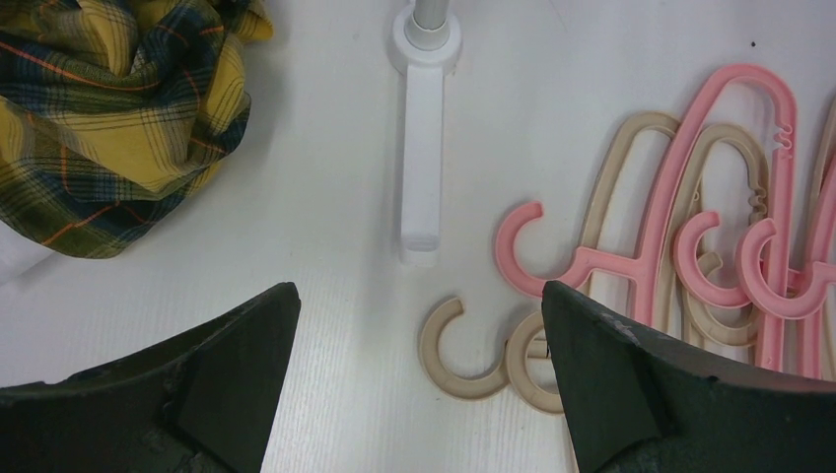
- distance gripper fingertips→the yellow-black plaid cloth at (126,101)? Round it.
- About 21 centimeters straight-line.
